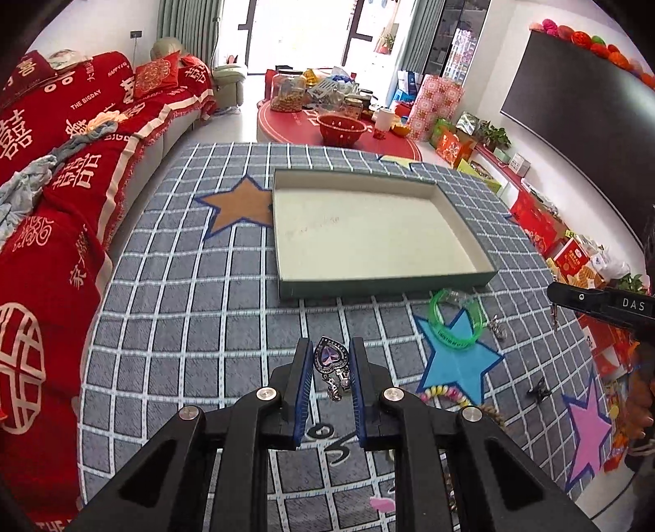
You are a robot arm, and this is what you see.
How much farther than the point at (307, 361) is the point at (348, 426) from the camera?
about 8.8 centimetres
So how far away from us is the point at (183, 298) in this picture?
about 23.7 centimetres
Say which is nearer to the lens: the point at (149, 233) or the point at (120, 304).
the point at (120, 304)
For this image, determine the depth of the point at (121, 328).
about 19.8 centimetres
What distance separates the point at (527, 414) from the camera?
about 19.6 centimetres
How far apart are the point at (348, 426) and the point at (121, 328) in real space, point to point?
about 24.7 centimetres
Measure the straight-line distance from the point at (527, 414) to the point at (183, 298).
about 42.2 centimetres
